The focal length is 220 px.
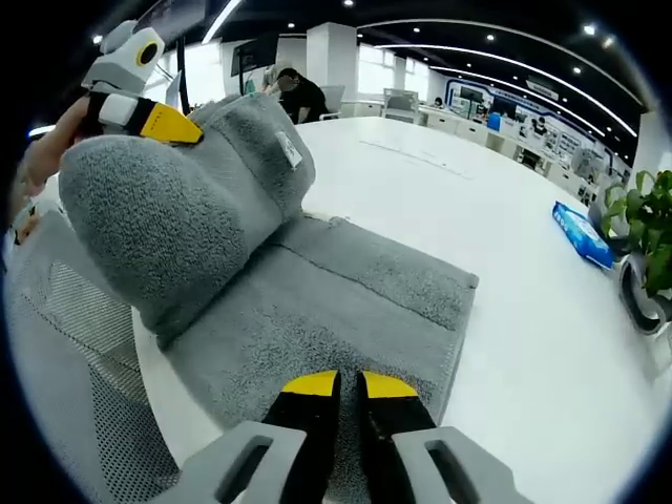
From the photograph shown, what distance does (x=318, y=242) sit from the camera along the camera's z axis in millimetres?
185

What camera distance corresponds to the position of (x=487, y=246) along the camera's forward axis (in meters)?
0.22

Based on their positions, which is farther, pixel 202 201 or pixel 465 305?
pixel 465 305

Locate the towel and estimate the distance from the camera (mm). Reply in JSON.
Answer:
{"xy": [200, 210], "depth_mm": 111}

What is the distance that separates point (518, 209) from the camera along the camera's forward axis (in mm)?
305

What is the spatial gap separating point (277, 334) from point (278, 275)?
4.9cm

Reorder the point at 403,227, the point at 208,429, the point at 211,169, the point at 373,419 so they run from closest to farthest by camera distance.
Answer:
the point at 373,419
the point at 208,429
the point at 211,169
the point at 403,227

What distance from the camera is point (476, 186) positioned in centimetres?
35.4

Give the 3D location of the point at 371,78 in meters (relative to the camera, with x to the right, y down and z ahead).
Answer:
(0.578, -4.294, 3.616)

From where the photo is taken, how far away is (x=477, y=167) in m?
0.46

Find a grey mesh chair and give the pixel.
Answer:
(63, 315)

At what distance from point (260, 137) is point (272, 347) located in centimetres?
15.2

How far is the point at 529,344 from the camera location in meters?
0.13

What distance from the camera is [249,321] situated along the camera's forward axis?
134 mm

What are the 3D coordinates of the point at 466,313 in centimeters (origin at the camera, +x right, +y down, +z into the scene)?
(8.7, 3.2, 14.0)

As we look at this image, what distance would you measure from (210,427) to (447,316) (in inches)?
6.81

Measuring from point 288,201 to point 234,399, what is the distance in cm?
16.2

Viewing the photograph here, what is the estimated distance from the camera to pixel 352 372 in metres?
0.11

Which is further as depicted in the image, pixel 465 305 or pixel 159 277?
pixel 465 305
